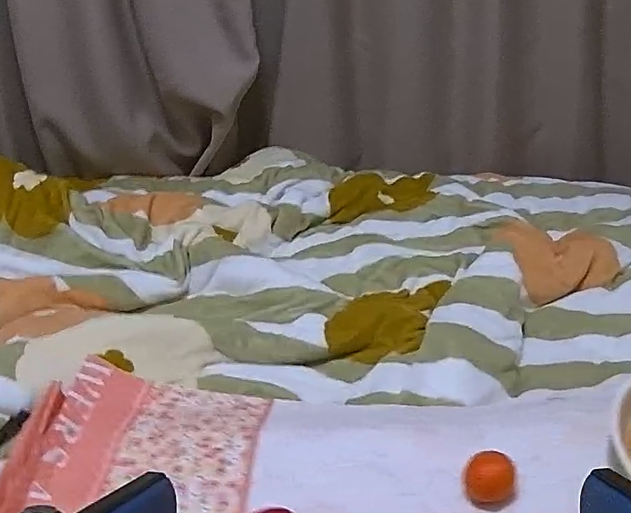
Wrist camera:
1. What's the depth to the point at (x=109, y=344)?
84.8 centimetres
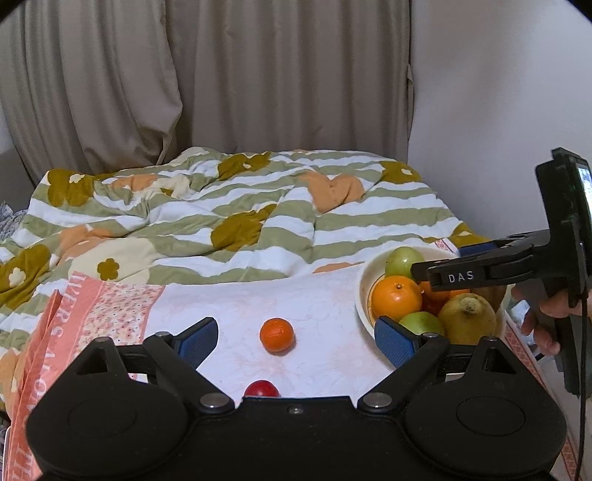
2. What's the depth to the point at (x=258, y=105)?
118.6 centimetres
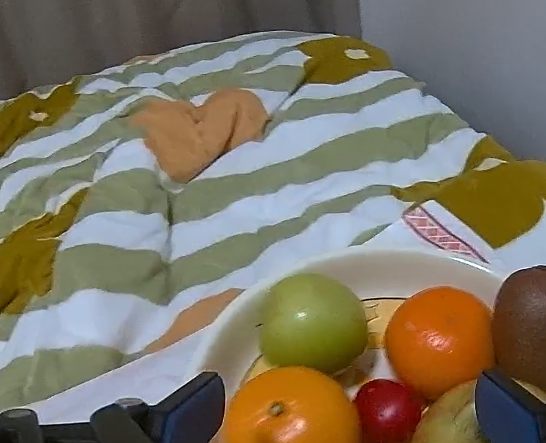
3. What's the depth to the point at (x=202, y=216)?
69.8 centimetres
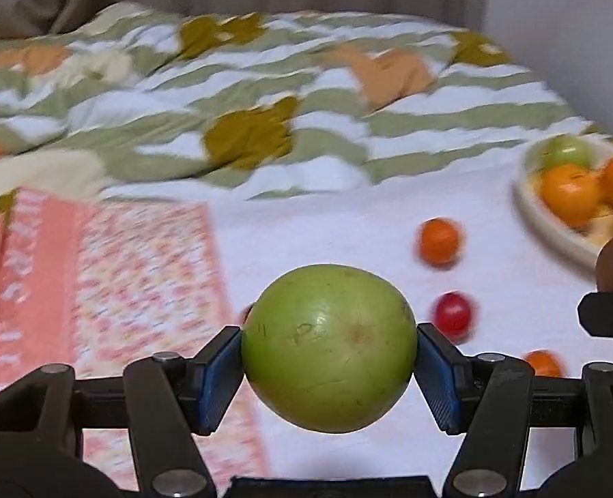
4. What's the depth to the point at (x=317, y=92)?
87.1 centimetres
